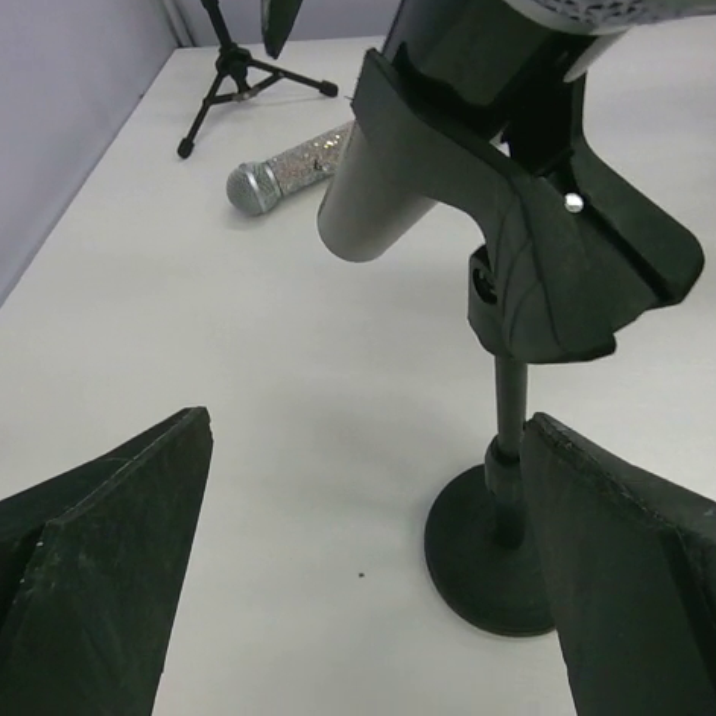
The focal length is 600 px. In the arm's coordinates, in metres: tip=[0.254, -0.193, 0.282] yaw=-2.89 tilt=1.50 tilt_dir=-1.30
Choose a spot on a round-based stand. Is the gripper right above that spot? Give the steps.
Round-based stand: pixel (487, 579)
Going straight down, the gripper lands at: (468, 634)
Gap right in the image ≈ 0.015 m
Gap up in the image ≈ 0.027 m
Image right, in the arm's axes = (cos(yaw), sin(yaw)) = (cos(-2.89), sin(-2.89)) = (-0.969, -0.249)
Image up, in the arm's axes = (-sin(yaw), cos(yaw)) = (0.249, -0.969)
Move = gap right × image right + gap up × image up = 0.015 × (-0.969, -0.249) + 0.027 × (0.249, -0.969) = (-0.008, -0.030) m
Goal = tip + move = (0.254, -0.193) + (-0.008, -0.030) = (0.246, -0.223) m
Distance to move = √((-0.008)² + (-0.030)²) = 0.031 m
Lined up (within 0.02 m)? 0.031 ≥ 0.02, so no
